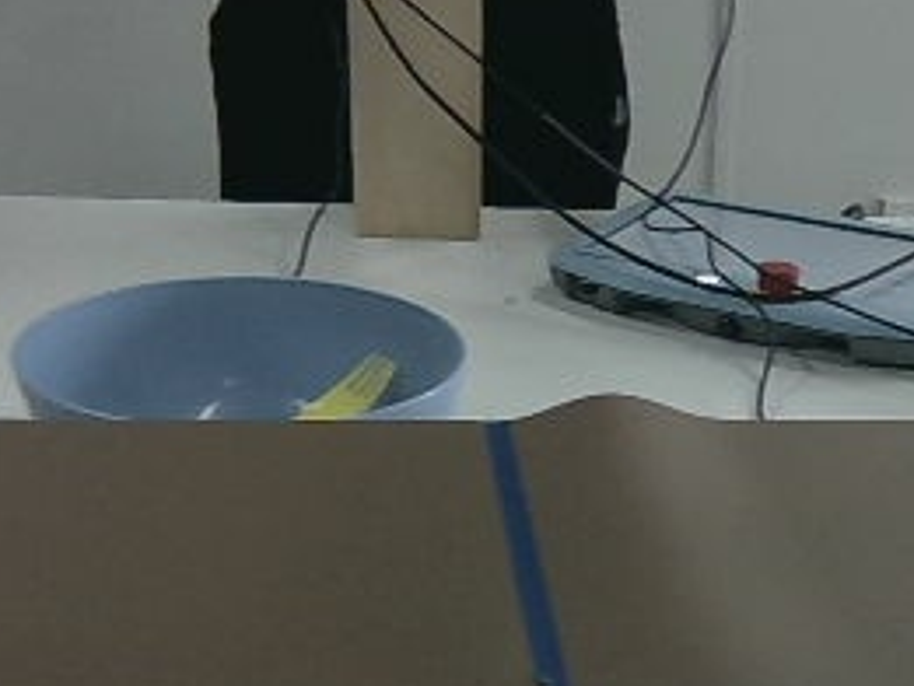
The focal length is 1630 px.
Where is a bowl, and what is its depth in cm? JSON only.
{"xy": [246, 348], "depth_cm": 80.6}
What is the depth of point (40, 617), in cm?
49.4
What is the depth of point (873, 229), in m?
1.22
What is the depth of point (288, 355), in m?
0.81
